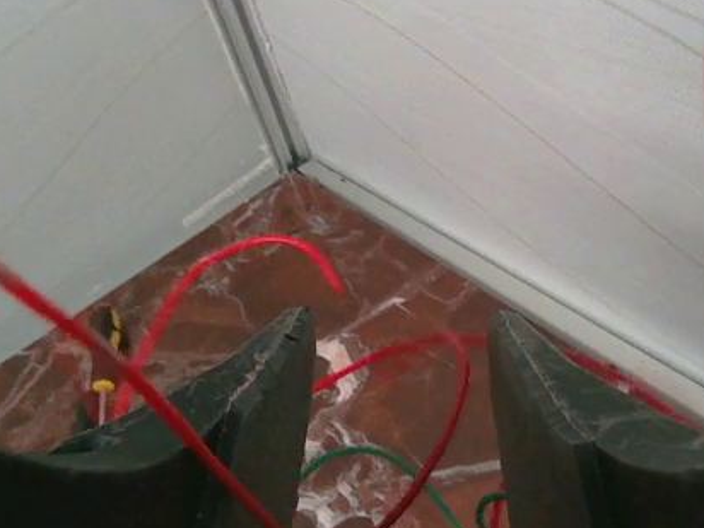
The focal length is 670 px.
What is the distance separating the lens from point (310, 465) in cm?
44.8

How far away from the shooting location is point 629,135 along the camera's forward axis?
1.115 feet

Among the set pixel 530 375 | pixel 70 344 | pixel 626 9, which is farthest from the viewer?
pixel 70 344

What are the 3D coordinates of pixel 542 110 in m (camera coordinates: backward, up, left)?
(-0.384, 0.091, -0.112)

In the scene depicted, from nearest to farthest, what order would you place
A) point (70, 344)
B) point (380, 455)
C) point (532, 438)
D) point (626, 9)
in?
point (532, 438)
point (626, 9)
point (380, 455)
point (70, 344)

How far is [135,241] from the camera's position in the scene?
27.54 inches

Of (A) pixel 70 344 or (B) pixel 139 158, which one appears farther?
(B) pixel 139 158

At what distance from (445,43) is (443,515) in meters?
0.292

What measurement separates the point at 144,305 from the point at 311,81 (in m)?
0.254

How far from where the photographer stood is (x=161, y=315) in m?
0.596

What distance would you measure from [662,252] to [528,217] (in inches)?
4.39

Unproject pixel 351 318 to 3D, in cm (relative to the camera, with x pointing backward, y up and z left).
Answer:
(-53.4, -4.3, 0.0)

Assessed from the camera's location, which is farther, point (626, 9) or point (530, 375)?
point (626, 9)

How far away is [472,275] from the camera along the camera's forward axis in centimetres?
53.9

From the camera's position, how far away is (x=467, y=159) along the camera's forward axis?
1.603ft

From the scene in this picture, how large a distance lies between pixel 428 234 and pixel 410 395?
0.554 ft

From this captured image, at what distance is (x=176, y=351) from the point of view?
561mm

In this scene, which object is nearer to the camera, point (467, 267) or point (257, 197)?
point (467, 267)

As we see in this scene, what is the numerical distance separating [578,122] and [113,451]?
34.4 centimetres

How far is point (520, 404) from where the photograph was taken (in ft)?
0.290

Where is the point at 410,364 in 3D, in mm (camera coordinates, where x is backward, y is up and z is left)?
(-487, -73, -43)

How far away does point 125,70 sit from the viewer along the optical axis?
2.015 feet

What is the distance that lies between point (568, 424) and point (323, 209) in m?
0.568
